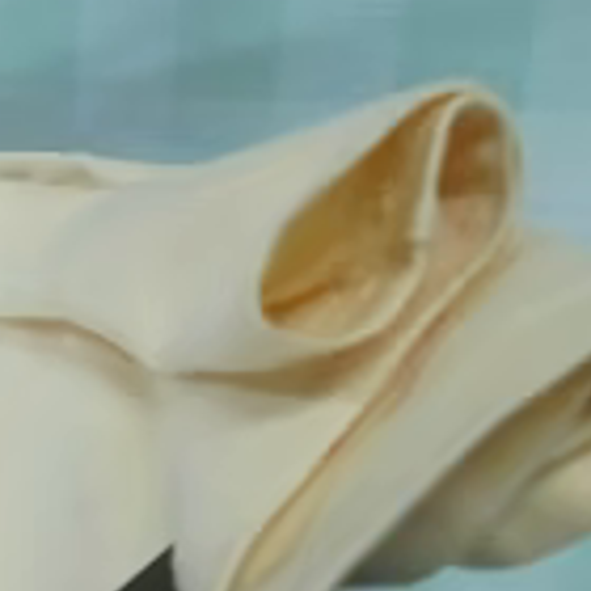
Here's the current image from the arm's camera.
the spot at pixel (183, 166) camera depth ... 33.3 centimetres
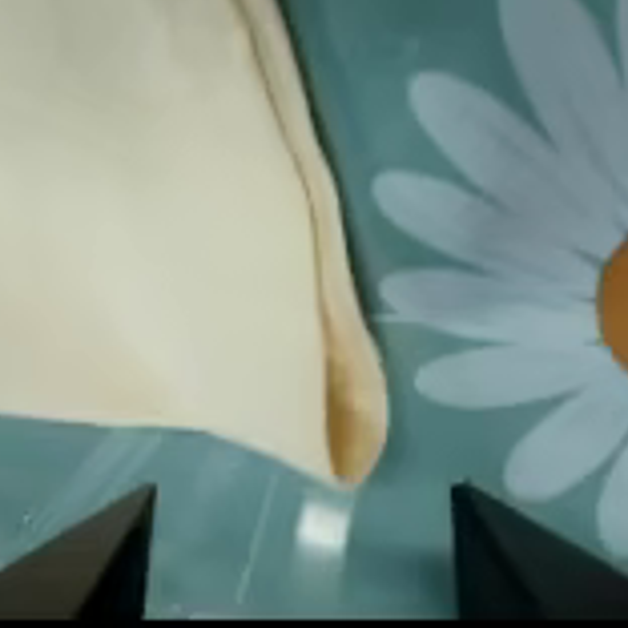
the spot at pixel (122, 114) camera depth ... 17.8 centimetres
